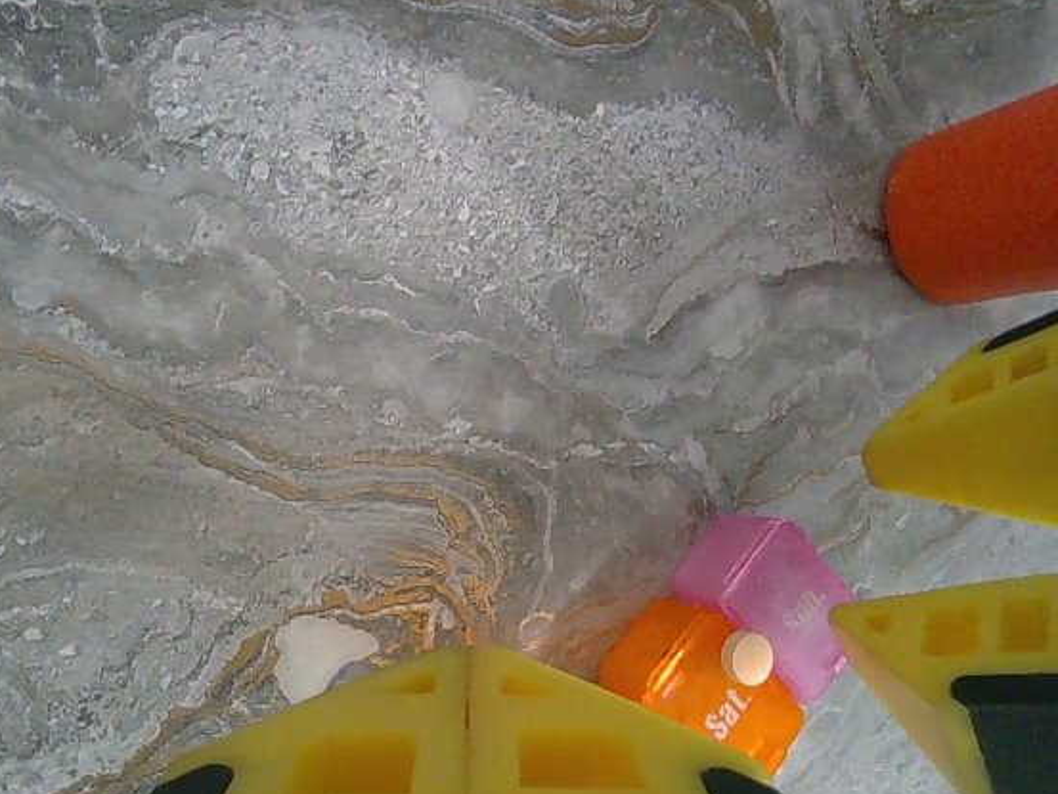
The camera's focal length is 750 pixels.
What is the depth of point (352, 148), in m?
0.164
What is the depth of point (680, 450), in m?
0.191
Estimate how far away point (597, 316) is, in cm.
18.4
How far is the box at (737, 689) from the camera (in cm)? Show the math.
Physical size ~ 4.4 cm
Opposite edges: (627, 632), (802, 722)
Apparent size = sqrt((802 - 627)**2 + (722 - 632)**2) = 197 px
Depth = focal length * physical size / apparent size = 750 * 4.4 / 197 = 16.8 cm
